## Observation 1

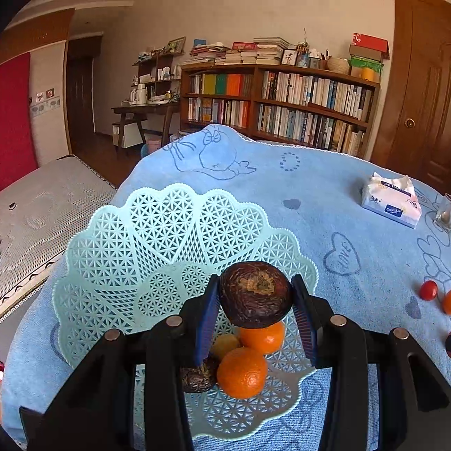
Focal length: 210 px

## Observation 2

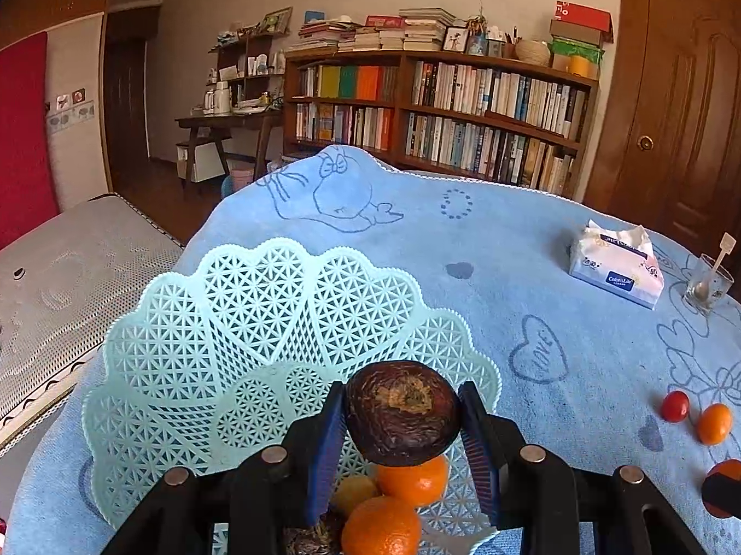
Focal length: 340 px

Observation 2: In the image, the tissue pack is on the right.
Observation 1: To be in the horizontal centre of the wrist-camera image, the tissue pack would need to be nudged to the left.
